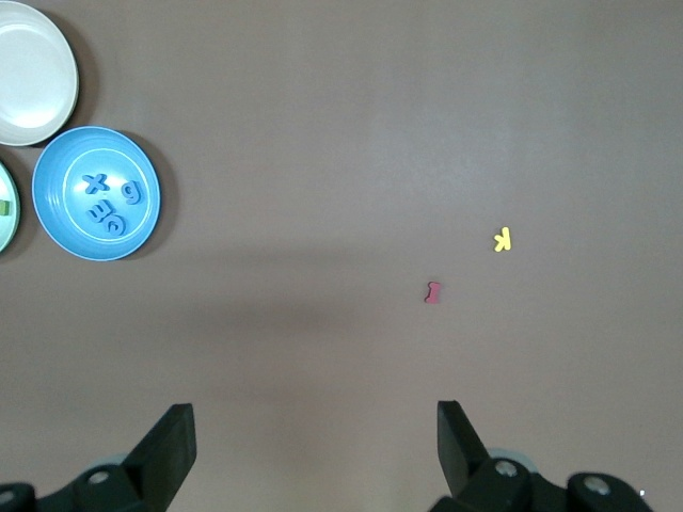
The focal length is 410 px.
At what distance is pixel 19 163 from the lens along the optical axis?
636 millimetres

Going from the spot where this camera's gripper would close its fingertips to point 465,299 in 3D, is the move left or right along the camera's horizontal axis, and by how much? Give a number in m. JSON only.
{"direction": "right", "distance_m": 0.193}

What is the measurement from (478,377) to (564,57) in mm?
473

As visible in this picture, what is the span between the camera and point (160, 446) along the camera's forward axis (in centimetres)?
12.1

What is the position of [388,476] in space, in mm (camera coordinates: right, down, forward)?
(73, 354, 664)

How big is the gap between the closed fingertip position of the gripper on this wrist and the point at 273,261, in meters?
0.476

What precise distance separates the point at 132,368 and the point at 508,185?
2.135 feet

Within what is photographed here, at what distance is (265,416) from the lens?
66.4 cm

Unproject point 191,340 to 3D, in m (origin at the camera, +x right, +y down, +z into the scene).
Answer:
(-0.242, 0.132, 0.655)

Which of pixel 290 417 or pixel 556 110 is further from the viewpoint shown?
pixel 290 417

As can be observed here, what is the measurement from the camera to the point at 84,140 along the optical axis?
0.610 meters

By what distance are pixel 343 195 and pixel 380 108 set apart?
0.134 m

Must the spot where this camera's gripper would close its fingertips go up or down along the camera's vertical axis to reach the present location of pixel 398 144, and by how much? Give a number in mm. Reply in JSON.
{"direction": "up", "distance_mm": 222}

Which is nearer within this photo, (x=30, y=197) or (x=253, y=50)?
(x=253, y=50)

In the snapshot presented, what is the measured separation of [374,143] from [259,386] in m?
0.415

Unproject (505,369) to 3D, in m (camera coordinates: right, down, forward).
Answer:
(0.246, 0.171, 0.626)

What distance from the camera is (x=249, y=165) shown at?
2.000 feet

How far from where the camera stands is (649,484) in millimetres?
636

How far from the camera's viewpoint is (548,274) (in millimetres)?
602

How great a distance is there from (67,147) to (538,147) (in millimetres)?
688

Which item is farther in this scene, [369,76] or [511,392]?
[511,392]

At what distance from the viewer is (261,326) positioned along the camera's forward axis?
64.3 centimetres

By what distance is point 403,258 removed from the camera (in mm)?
613

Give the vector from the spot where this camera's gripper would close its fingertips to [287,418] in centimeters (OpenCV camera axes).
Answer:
(-7.9, 19.9, 49.8)

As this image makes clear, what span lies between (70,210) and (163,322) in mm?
223
